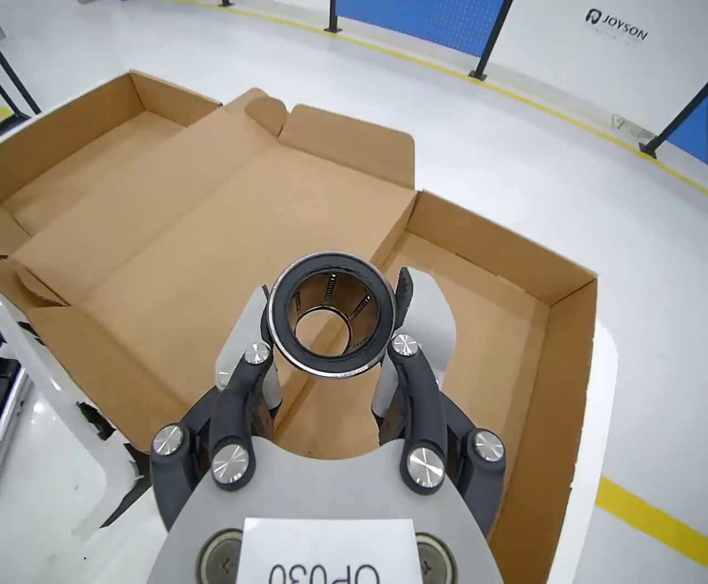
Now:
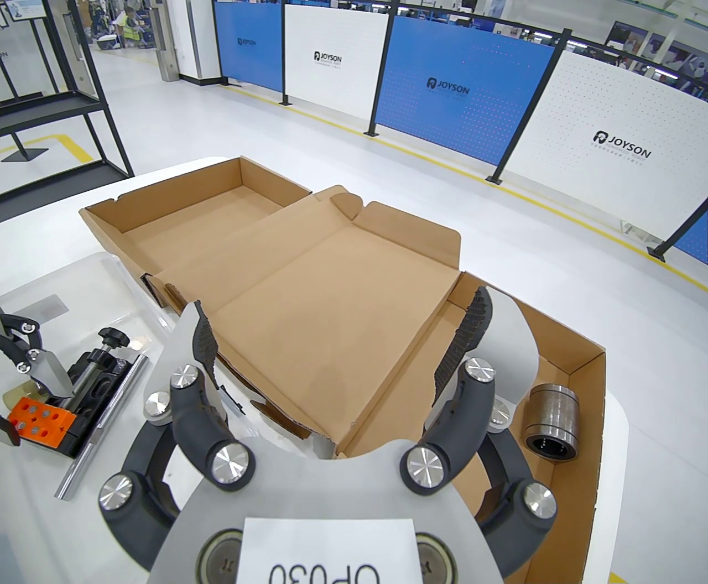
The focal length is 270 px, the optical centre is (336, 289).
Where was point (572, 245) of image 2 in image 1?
[562, 148]
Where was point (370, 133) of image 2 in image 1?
[332, 28]
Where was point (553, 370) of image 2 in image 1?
[531, 302]
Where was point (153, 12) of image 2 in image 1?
out of view
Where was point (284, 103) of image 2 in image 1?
[225, 4]
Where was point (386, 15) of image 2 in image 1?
out of view
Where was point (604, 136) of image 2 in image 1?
[597, 15]
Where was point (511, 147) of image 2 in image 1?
[496, 33]
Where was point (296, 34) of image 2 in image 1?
out of view
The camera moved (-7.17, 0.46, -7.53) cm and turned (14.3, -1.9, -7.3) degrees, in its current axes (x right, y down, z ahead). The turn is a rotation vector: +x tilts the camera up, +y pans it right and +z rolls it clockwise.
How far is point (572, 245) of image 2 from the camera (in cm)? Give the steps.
Match in image 1: (562, 148)
Lens distortion: too large to triangulate
Estimated depth: about 182.0 cm
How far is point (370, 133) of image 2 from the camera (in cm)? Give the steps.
Match in image 1: (332, 28)
Lens distortion: too large to triangulate
Estimated depth: about 277.7 cm
